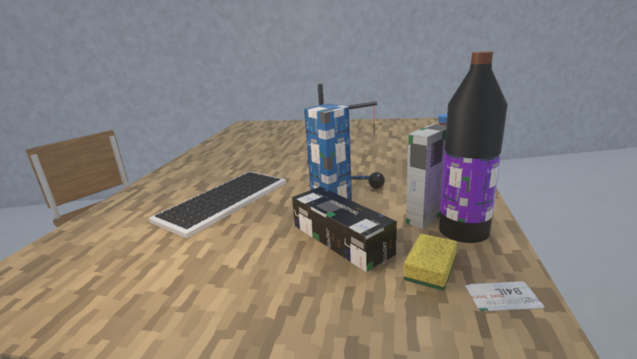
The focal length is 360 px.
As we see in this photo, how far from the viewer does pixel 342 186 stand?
0.777 m

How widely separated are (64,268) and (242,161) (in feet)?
1.856

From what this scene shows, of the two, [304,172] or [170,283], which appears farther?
[304,172]

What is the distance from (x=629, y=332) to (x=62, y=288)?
82.40 inches

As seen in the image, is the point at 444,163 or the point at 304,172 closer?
the point at 444,163

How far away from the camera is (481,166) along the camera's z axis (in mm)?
567

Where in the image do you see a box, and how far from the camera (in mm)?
(425,174), 632 mm

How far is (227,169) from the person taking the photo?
1047 mm

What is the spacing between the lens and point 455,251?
569mm

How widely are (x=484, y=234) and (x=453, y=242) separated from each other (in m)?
0.089

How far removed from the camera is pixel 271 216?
759mm

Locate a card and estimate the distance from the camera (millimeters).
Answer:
(503, 296), 496 millimeters

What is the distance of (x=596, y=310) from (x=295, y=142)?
1646mm

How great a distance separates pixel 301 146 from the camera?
121.7 cm

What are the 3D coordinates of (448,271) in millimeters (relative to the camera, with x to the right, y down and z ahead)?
(194, 137, 533)

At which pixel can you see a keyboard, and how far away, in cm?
(215, 204), 79.5 cm

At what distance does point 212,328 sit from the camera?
477 millimetres

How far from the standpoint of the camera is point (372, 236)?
0.550 m

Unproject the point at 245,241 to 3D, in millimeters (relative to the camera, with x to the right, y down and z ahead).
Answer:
(-138, 116, 676)

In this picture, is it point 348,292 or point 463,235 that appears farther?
point 463,235
